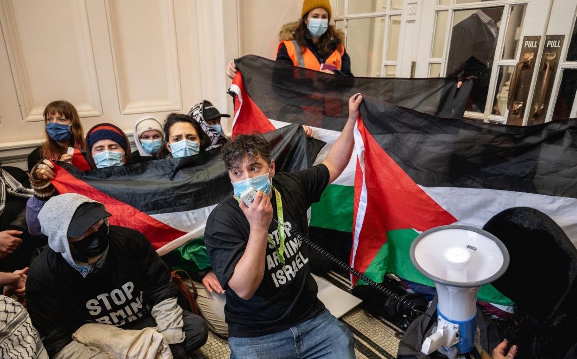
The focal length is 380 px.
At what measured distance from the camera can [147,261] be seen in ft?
5.09

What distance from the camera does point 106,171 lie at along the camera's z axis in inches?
70.3

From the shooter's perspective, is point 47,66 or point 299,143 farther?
point 47,66

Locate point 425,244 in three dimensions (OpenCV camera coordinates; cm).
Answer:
(36, 17, 100)

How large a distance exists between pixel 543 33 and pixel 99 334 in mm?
2524

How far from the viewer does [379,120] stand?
162 cm

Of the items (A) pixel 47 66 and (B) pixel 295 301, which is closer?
(B) pixel 295 301

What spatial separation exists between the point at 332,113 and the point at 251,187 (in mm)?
874

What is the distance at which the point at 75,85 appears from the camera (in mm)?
2686

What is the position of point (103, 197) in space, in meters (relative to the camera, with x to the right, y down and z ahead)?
(-0.85, 0.08, 1.76)

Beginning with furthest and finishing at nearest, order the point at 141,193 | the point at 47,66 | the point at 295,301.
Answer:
the point at 47,66 → the point at 141,193 → the point at 295,301

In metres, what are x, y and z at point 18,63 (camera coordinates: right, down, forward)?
(-1.75, -0.75, 2.46)

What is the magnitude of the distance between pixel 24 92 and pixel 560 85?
3224 millimetres

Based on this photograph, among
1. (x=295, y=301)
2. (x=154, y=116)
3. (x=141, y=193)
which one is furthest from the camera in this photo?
(x=154, y=116)

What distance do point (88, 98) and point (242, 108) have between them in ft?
4.24

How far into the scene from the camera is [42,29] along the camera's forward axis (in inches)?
98.7

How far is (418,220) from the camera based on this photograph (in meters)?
1.60

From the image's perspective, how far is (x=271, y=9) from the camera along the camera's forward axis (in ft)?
9.98

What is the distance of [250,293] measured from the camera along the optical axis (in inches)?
47.8

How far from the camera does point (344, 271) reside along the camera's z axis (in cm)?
238

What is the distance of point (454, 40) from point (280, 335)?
6.75 ft

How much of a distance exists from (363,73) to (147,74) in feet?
5.54

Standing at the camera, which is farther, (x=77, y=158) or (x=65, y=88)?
(x=65, y=88)
